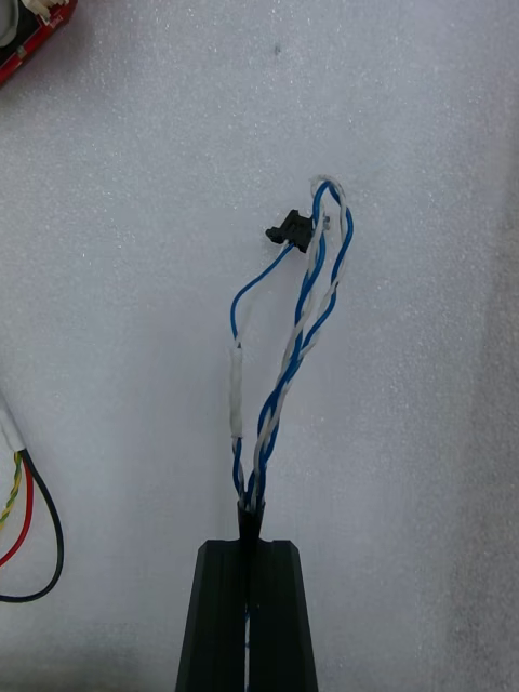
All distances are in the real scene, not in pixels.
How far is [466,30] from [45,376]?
0.515 feet

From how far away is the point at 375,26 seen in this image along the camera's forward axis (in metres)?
0.114

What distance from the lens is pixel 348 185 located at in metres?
0.122

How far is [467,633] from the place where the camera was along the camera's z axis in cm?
14.8

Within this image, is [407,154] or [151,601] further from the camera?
[151,601]

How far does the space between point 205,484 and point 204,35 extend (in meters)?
0.134

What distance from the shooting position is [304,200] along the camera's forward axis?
0.123 metres

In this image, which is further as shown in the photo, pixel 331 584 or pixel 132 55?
pixel 331 584

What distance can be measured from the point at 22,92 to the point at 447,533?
0.189 meters

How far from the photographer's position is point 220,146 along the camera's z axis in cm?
12.1

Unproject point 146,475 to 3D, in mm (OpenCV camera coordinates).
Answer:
(-34, 43, 141)

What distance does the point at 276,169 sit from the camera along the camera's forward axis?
122 millimetres

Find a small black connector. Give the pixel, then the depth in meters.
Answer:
(290,229), 0.121 meters

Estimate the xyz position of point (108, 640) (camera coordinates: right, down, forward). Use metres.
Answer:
(-0.051, 0.107, 0.153)

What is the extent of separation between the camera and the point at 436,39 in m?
0.114

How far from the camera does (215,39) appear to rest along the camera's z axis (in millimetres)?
116

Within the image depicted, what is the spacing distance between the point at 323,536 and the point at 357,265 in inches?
3.53
